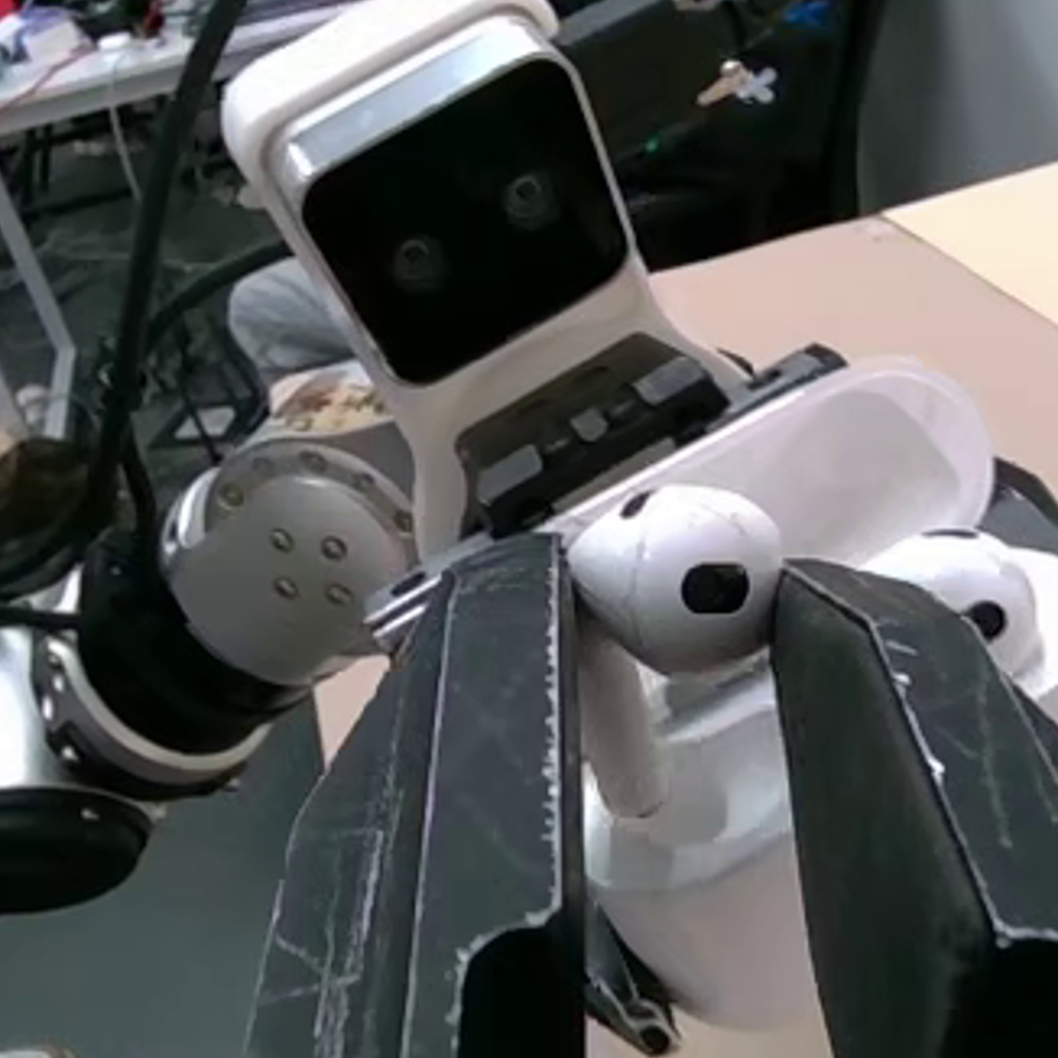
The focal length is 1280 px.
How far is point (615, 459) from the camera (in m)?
0.186
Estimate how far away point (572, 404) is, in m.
0.197
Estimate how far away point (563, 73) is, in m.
0.168
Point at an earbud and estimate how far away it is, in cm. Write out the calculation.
Position in the image: (679, 566)
Edge pixels: (625, 501), (754, 651)
Span in the image = √((754 − 625)² + (651 − 501)²) = 198 px
Actual span ≈ 1.6 cm
Depth = focal length × actual span / span in the image = 1280 × 1.6 / 198 = 10.3 cm
